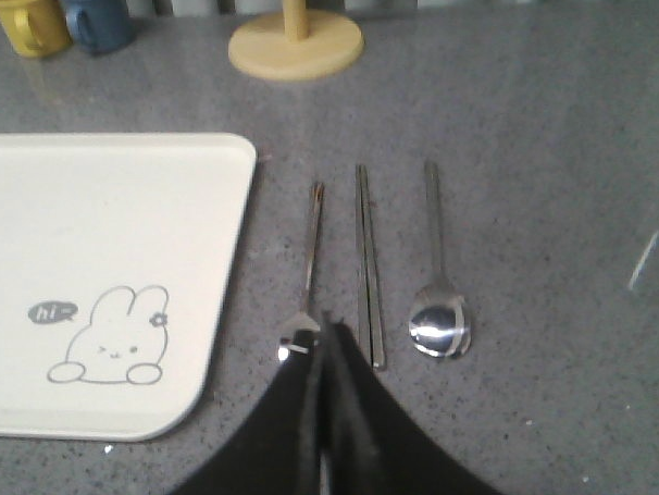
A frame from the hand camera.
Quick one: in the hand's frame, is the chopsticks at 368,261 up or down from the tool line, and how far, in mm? Go 83mm down.
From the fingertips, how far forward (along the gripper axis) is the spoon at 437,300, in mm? 202mm in the pointing direction.
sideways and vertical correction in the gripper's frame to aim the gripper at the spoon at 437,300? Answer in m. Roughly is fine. Go 0.07m to the right and 0.09m down.
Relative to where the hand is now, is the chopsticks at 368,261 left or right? From what I can see, right.
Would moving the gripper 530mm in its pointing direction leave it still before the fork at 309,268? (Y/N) N
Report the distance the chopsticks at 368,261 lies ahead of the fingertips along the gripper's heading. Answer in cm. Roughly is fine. Roughly 24cm.
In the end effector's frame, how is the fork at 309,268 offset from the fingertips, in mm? The gripper should go 8mm to the left, 86mm down and 231mm forward.
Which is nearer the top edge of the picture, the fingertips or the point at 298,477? The fingertips are closer to the top edge than the point at 298,477.
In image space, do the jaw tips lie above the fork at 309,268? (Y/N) N.
